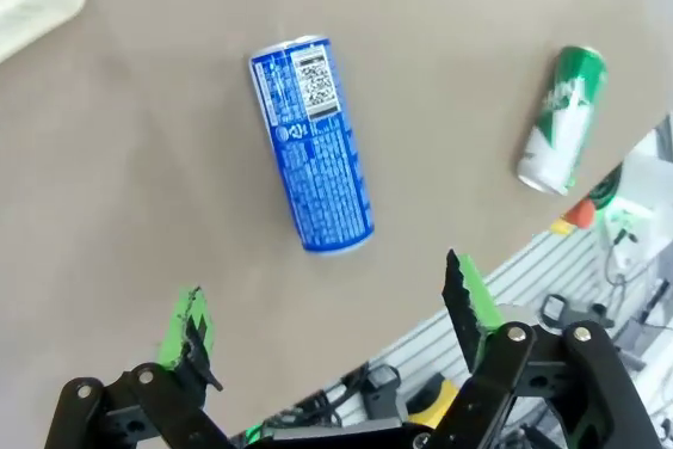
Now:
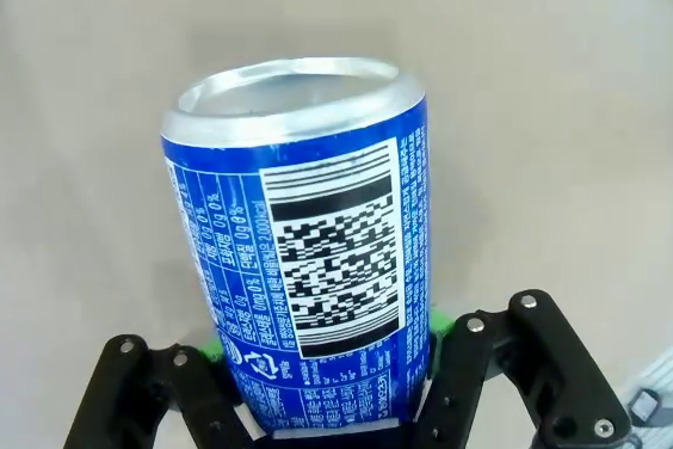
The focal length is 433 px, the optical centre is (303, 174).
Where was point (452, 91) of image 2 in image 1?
[373, 48]
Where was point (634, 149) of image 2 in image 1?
[489, 81]
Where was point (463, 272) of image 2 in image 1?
[387, 155]
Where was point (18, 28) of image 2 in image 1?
[108, 7]
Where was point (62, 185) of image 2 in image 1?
[141, 109]
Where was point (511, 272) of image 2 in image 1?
[416, 156]
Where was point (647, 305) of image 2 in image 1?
[518, 188]
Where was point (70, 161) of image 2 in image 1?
[148, 93]
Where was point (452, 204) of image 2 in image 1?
[377, 113]
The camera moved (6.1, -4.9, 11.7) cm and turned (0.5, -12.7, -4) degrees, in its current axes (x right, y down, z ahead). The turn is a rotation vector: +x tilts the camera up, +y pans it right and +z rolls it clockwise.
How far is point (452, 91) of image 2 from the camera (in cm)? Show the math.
In image 1: (373, 48)
Lens distortion: too large to triangulate
Depth by eye ~ 16.7 cm
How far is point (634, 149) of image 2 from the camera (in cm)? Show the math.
In image 1: (489, 81)
Lens distortion: too large to triangulate
Depth by eye ~ 17.9 cm
